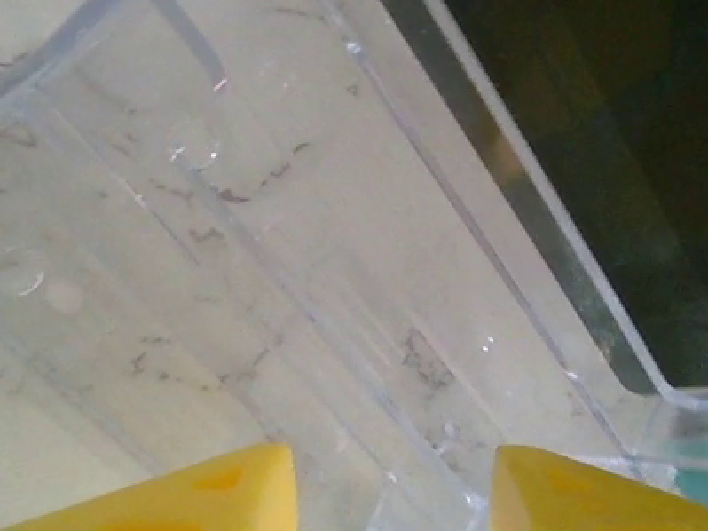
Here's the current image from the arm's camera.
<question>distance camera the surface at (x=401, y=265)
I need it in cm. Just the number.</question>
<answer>14.3</answer>
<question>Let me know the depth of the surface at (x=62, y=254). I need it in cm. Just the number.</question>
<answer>10.7</answer>
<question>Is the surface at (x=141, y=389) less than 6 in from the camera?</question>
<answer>Yes</answer>
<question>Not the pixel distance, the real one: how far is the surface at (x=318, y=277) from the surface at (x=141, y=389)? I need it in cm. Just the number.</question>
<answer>3.8</answer>
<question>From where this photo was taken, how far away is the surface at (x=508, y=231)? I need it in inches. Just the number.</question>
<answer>6.3</answer>
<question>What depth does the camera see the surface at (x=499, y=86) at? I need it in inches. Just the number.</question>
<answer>6.3</answer>
